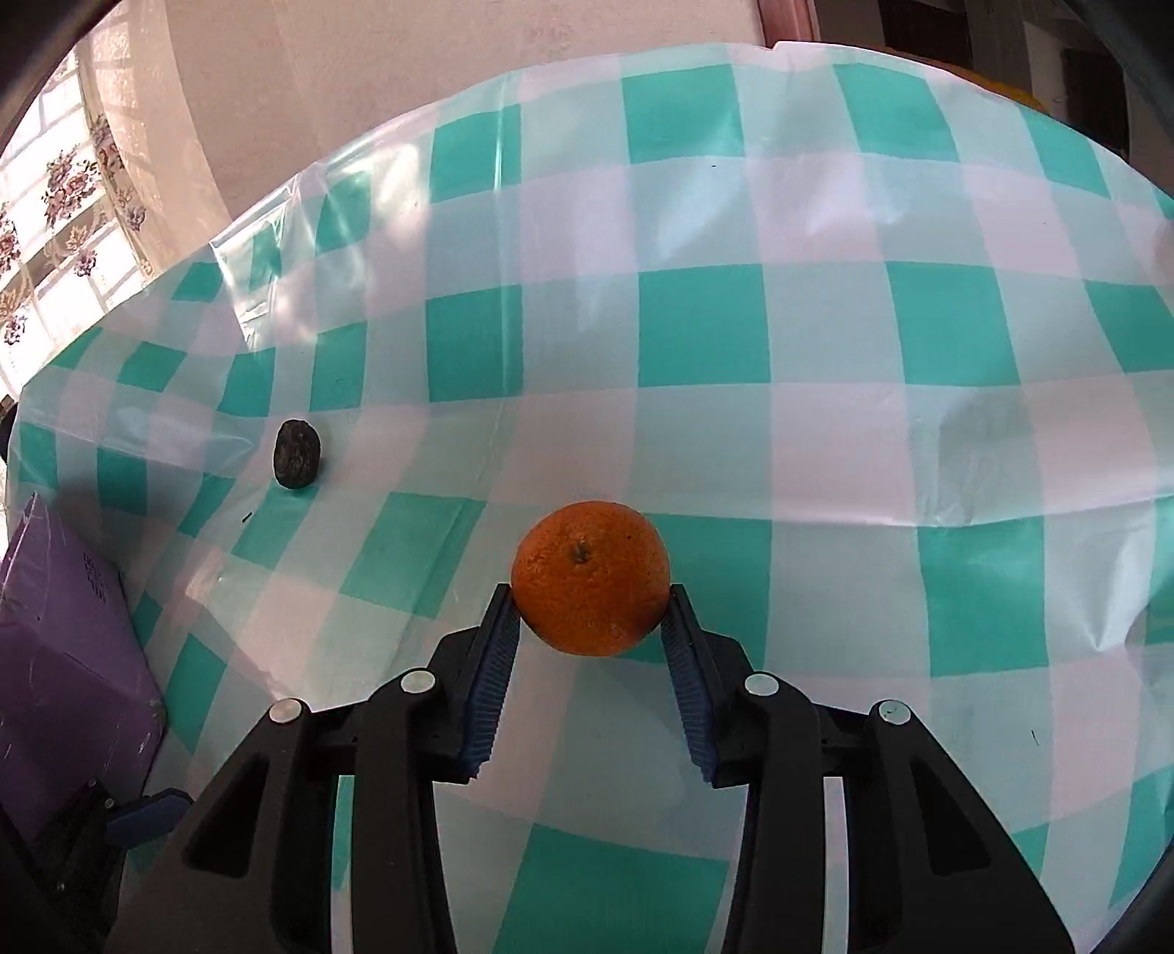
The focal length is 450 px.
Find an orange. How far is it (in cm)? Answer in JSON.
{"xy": [588, 577], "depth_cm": 10.3}
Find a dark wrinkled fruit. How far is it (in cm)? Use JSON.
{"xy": [299, 448], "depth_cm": 21.6}
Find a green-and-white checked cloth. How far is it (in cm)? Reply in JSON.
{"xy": [829, 310], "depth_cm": 15.8}
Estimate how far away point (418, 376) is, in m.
0.231
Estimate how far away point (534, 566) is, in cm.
10.9
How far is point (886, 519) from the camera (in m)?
0.139
